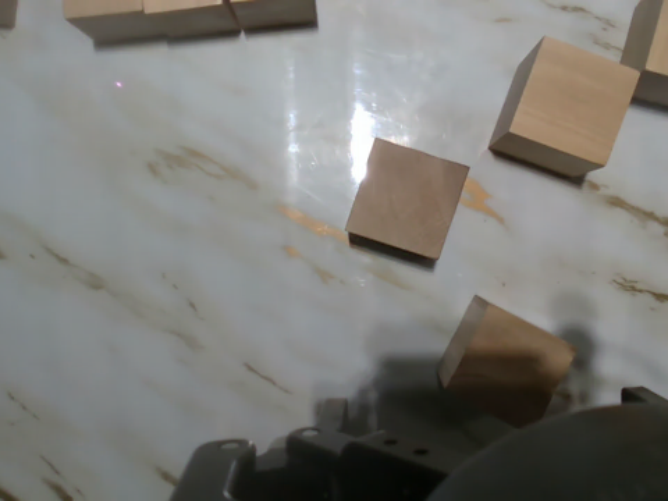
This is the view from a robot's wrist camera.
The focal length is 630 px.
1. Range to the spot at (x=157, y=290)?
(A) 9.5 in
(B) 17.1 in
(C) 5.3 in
B
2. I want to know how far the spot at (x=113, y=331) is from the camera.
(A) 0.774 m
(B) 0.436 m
B
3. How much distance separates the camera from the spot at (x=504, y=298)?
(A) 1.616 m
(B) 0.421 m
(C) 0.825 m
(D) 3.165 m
B
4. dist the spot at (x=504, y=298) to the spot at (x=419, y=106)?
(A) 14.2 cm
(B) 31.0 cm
A
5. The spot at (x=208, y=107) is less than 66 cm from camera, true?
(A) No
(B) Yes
B
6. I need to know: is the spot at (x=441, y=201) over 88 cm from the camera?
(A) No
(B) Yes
A
